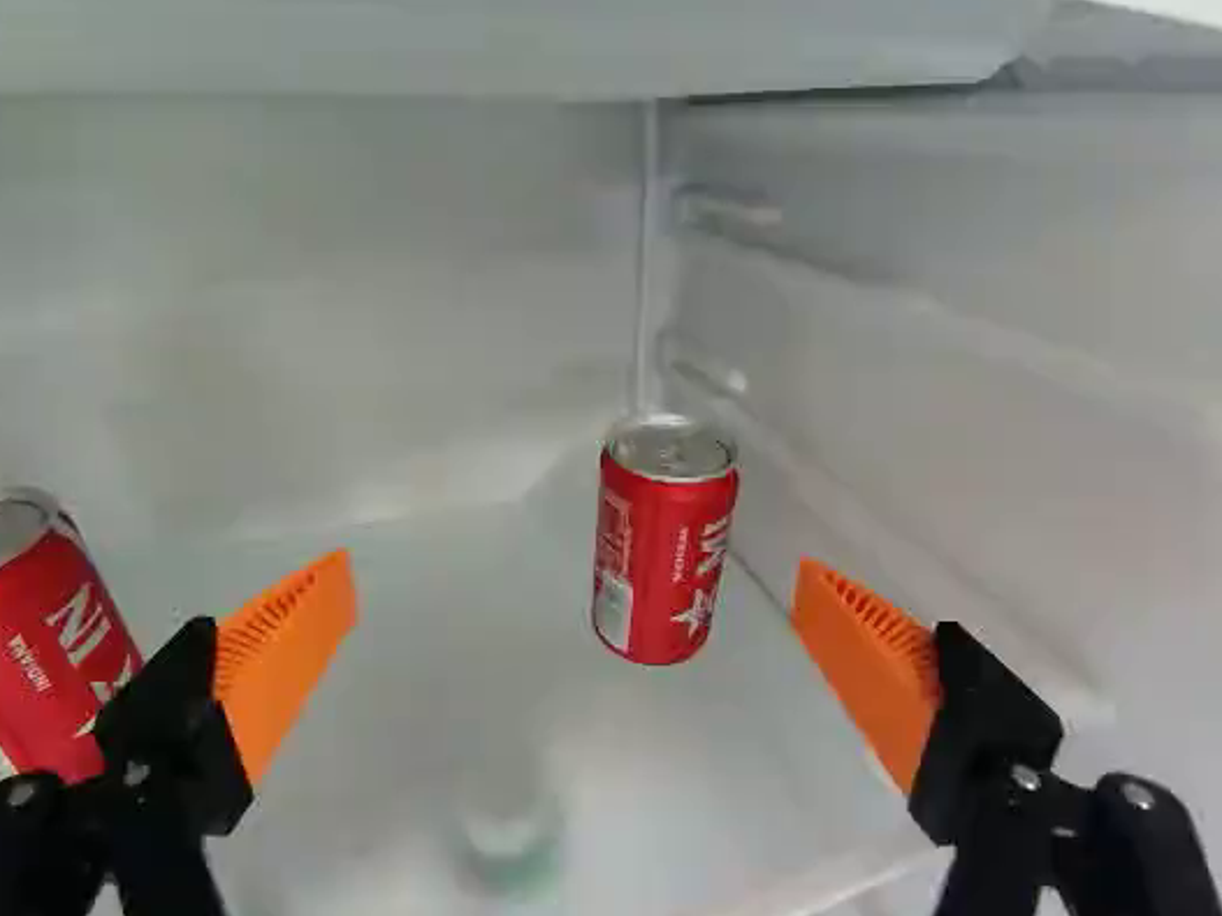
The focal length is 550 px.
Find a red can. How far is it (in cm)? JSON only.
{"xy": [668, 478], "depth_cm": 20.9}
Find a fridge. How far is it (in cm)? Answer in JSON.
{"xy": [272, 212], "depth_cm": 27.9}
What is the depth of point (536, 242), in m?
0.33
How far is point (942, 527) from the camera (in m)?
0.19
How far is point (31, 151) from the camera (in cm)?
23.9
